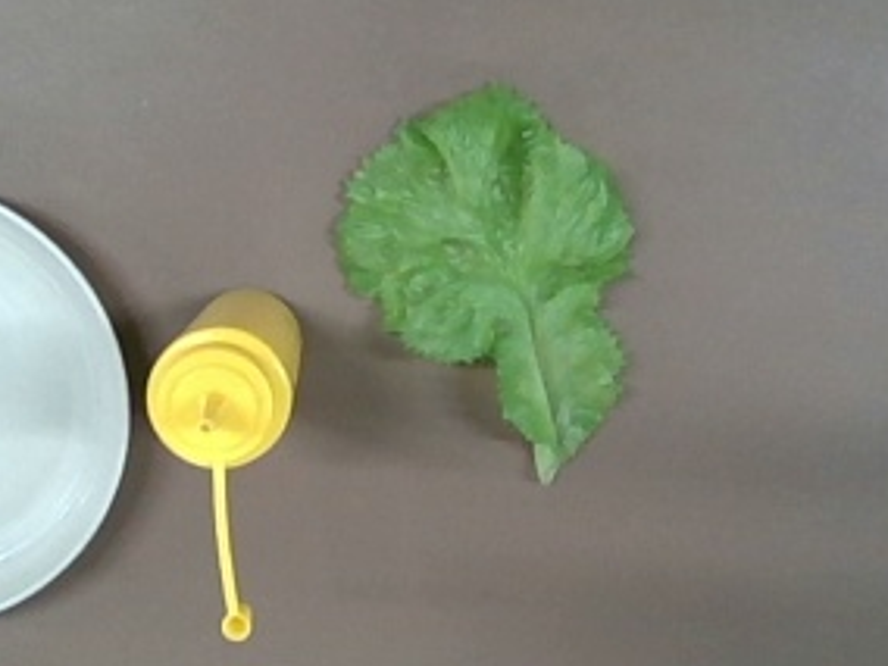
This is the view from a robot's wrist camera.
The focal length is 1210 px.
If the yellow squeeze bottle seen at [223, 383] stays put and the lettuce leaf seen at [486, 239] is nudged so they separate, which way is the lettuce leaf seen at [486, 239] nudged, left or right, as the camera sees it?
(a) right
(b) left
(a)
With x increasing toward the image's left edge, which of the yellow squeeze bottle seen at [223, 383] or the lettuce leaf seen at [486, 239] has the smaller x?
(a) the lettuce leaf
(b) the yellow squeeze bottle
(a)
